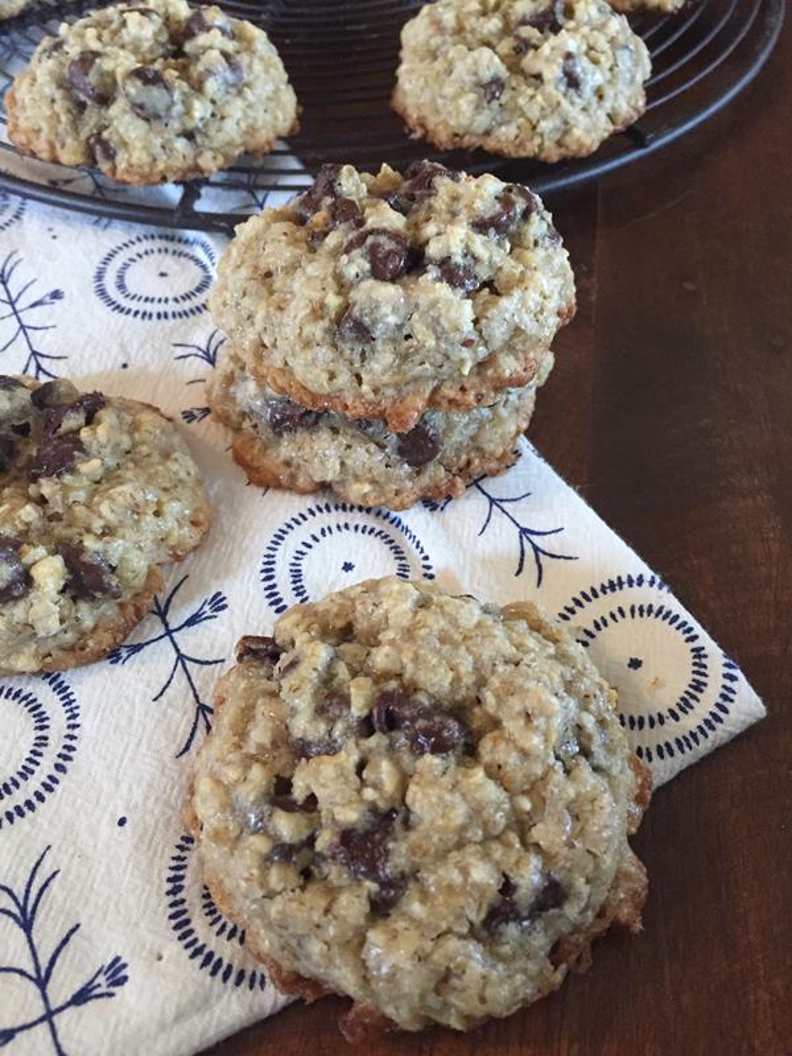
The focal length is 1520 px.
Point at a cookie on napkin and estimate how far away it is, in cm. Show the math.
Position in the image: (420, 803)
Endpoints: (238, 664), (594, 937)
Span in pixels = sqrt((594 - 238)^2 + (937 - 664)^2) = 449 px
Real span ≈ 7.2 cm
Depth = focal length * real span / span in pixels = 1520 * 7.2 / 449 = 24.4 cm
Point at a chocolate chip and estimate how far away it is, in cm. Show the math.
Position in the image: (417, 724)
Endpoints: (374, 704), (462, 743)
Span in pixels = sqrt((462 - 374)^2 + (743 - 704)^2) = 96 px
Real span ≈ 1.6 cm
Depth = focal length * real span / span in pixels = 1520 * 1.6 / 96 = 25.3 cm
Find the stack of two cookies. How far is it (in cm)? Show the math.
Position in the image: (388, 333)
Endpoints: (235, 441), (549, 217)
Span in pixels = sqrt((549 - 235)^2 + (441 - 217)^2) = 386 px
Real span ≈ 7.1 cm
Depth = focal length * real span / span in pixels = 1520 * 7.1 / 386 = 28.0 cm
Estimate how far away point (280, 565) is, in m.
0.293
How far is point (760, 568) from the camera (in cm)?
29.5
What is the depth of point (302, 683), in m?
0.252
